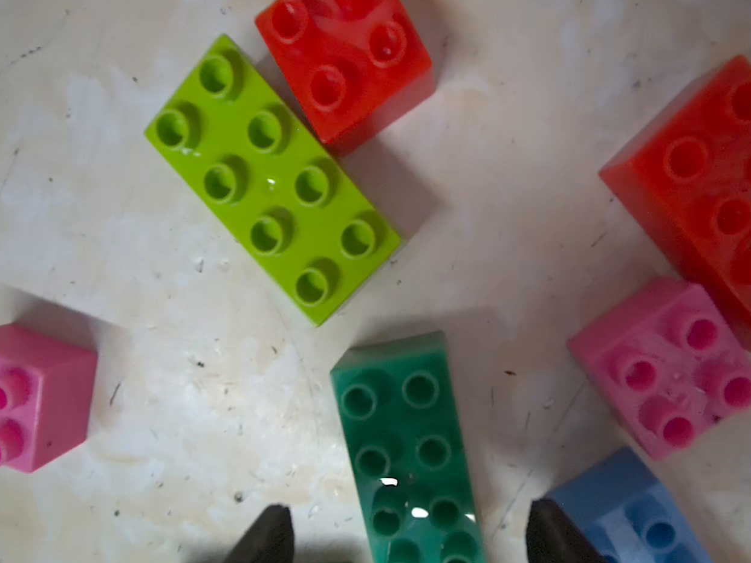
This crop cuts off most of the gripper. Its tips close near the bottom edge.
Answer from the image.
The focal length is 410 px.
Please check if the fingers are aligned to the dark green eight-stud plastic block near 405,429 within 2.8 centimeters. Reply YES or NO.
YES
